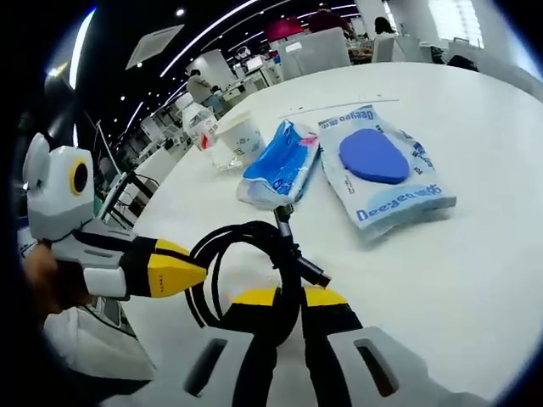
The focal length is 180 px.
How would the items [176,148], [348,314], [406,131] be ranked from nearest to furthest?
1. [348,314]
2. [406,131]
3. [176,148]

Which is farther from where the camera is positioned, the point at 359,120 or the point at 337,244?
the point at 359,120

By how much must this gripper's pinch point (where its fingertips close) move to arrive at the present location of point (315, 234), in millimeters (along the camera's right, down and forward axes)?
(21, -26, 62)

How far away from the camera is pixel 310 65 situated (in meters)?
0.88

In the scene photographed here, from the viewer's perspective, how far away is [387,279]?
13.0cm

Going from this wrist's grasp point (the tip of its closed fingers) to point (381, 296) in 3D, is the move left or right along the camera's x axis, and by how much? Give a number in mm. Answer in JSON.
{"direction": "right", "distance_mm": 70}

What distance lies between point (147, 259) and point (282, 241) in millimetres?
103

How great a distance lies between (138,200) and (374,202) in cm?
189.3

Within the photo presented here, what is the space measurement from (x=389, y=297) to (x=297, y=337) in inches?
3.44

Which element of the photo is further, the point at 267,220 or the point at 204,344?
the point at 267,220

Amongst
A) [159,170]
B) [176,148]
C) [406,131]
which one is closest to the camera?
[406,131]

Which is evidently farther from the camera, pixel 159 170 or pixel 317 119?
pixel 159 170

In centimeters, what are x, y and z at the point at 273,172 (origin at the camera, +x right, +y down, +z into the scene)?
(-1.6, -4.6, 24.0)

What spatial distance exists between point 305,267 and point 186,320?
0.621 feet

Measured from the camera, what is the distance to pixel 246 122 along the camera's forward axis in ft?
0.86

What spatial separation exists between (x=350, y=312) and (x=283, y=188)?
17.2 centimetres

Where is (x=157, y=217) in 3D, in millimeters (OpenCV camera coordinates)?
(-347, 29, 396)

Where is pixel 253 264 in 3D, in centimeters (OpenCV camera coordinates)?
(-3.7, 6.6, 19.6)

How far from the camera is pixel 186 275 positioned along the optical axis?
4.26 inches

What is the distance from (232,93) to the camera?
3.21 m

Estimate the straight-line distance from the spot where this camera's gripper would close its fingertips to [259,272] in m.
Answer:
0.07

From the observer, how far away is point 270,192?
21.9 centimetres

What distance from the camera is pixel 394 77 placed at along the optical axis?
418 mm

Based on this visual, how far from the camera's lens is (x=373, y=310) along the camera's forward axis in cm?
11.8

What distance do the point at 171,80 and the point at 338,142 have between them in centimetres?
658.8

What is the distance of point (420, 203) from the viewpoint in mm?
134

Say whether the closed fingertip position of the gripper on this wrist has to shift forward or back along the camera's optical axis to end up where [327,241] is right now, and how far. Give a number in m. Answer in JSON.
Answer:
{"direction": "forward", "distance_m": 0.051}
